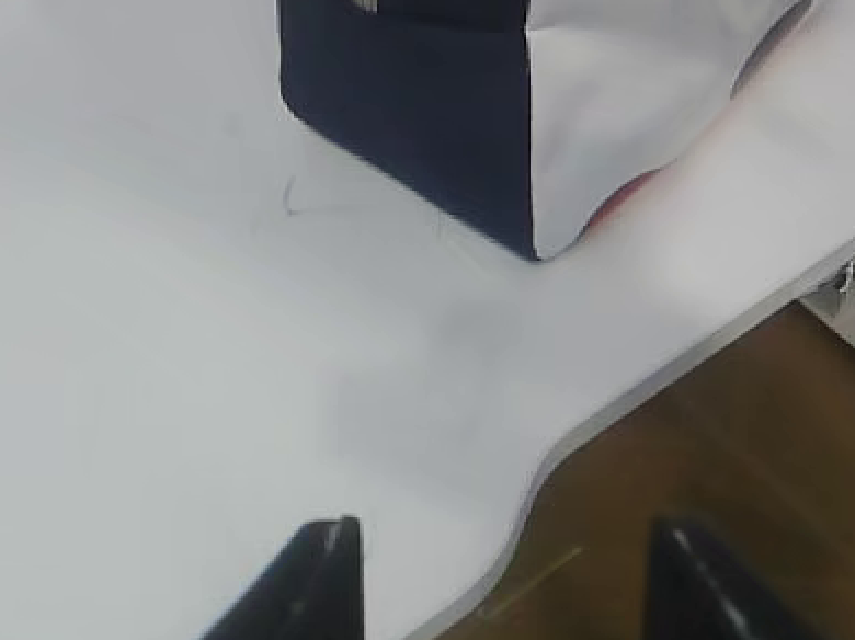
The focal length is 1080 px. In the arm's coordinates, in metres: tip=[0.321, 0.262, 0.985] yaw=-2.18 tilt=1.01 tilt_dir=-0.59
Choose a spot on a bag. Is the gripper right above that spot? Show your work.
Bag: at (525, 7)
Where the gripper would land: below the picture
Gap right in the picture ≈ 0.005 m
Gap up in the picture ≈ 0.232 m
Picture right, in the arm's axes = (cos(yaw), sin(yaw)) = (cos(-2.18), sin(-2.18)) = (-0.572, -0.820)
Picture up, in the arm's axes = (-sin(yaw), cos(yaw)) = (0.820, -0.572)
Move = gap right * picture right + gap up * picture up = 0.005 * (-0.572, -0.820) + 0.232 * (0.820, -0.572) = (0.187, -0.137) m
Target = tip + move = (0.321, 0.262) + (0.187, -0.137) = (0.508, 0.125) m
Length of the move = sqrt(0.187^2 + (-0.137)^2) = 0.232 m
Lined up (within 0.02 m)? 0.232 >= 0.02, so no
